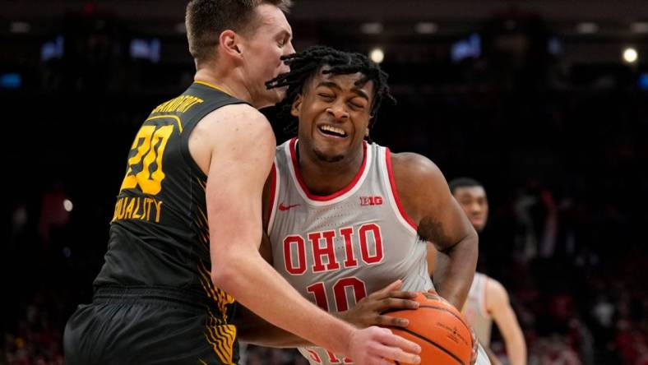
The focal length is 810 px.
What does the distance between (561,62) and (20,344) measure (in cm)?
1207

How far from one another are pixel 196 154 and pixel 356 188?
0.82 metres

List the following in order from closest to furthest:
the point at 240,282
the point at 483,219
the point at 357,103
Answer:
the point at 240,282, the point at 357,103, the point at 483,219

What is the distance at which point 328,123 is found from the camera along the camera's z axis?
298 cm

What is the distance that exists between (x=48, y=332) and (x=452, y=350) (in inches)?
344

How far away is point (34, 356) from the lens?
31.3ft

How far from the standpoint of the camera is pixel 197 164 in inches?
98.2

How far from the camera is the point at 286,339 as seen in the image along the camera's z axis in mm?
3156

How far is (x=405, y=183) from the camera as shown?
3150 millimetres

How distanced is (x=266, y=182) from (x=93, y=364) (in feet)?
3.34

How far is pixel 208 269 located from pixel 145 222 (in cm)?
24

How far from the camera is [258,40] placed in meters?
2.90

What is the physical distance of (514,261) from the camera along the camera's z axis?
42.8 feet

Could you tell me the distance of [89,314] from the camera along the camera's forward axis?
251 centimetres

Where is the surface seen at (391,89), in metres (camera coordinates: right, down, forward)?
(1.27, -1.75, 15.27)

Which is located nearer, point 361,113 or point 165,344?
point 165,344

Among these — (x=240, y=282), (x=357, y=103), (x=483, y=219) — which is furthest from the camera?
(x=483, y=219)

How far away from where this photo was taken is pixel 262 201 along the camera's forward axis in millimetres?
3119

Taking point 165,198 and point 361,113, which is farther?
point 361,113

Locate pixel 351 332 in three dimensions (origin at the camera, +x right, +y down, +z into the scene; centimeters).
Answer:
(8, 42, 228)

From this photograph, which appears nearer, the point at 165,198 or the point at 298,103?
the point at 165,198

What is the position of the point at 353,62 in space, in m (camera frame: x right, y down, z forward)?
(0.11, -0.45, 3.02)

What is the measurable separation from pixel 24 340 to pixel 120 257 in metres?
8.30
